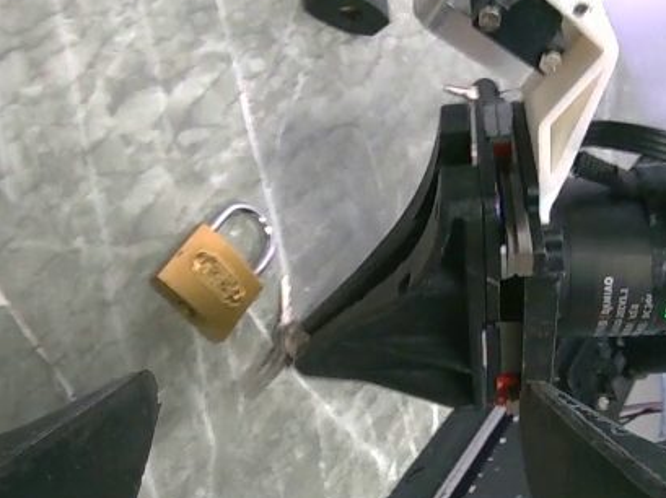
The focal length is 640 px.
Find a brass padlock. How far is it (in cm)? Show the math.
Location: (209, 280)
Opposite edges: (188, 236), (257, 296)
Apparent size = √((257 − 188)² + (296 − 236)²) = 91 px
Real size ≈ 3.6 cm
Depth = focal length × real size ÷ apparent size = 640 × 3.6 ÷ 91 = 25.3 cm
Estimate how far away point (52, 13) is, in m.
0.230
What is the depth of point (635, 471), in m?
0.090
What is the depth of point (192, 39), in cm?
27.0
